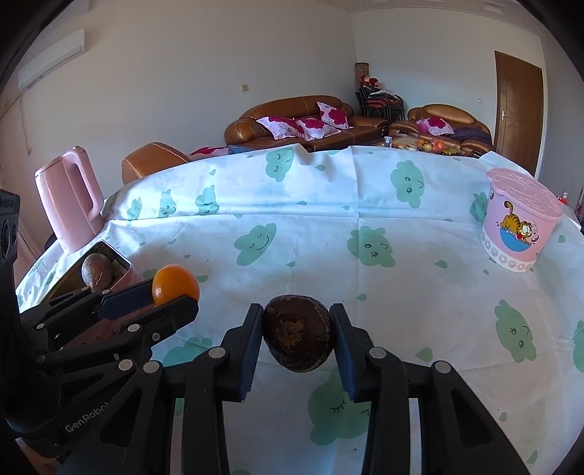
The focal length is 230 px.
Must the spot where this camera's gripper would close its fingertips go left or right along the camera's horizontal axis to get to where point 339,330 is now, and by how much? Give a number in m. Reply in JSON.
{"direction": "right", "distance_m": 0.019}

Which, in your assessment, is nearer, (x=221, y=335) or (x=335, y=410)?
(x=335, y=410)

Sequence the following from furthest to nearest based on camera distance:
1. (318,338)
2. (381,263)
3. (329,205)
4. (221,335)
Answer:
1. (329,205)
2. (381,263)
3. (221,335)
4. (318,338)

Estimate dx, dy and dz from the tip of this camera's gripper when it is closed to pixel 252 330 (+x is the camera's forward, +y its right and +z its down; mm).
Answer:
(-36, -20, -2)

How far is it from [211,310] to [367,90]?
3976 mm

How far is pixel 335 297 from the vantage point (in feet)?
0.577

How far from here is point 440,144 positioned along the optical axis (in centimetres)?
136.5

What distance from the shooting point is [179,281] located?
129 millimetres

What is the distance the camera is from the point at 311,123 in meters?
2.185

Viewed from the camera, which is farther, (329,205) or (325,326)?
(329,205)

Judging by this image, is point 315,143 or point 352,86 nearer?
point 315,143

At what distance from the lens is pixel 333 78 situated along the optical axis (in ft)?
9.241

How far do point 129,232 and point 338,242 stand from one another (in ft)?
1.163

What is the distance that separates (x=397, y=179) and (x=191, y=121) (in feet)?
7.916

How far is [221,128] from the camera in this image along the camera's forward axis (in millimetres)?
2157

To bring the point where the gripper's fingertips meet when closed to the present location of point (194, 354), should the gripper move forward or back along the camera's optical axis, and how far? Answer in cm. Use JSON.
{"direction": "forward", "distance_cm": 1.9}

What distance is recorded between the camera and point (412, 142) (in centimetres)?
157.5

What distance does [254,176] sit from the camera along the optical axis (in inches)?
11.89

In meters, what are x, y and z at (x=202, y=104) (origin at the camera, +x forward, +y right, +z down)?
(1.869, -0.989, -1.577)

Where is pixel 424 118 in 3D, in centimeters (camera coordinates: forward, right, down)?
(246.9, 191.1, -197.1)

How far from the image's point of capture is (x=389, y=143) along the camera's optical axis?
140.8cm

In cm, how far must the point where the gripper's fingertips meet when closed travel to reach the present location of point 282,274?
7.8

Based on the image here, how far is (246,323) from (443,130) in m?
3.257

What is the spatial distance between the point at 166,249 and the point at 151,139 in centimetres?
219.3

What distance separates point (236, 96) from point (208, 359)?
2.795m

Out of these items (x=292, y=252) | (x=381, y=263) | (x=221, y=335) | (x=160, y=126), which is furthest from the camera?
(x=160, y=126)

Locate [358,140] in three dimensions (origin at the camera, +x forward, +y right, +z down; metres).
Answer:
(2.335, 0.751, -1.315)
